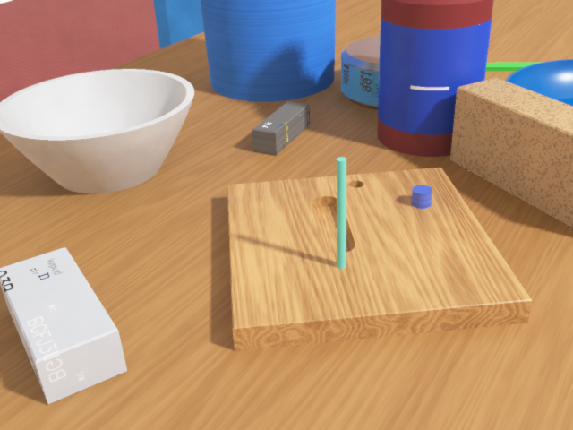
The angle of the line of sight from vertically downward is 60°.
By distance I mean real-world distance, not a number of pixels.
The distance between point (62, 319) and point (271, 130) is 20cm.
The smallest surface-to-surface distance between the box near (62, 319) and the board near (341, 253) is 4cm.
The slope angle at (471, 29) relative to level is 89°.
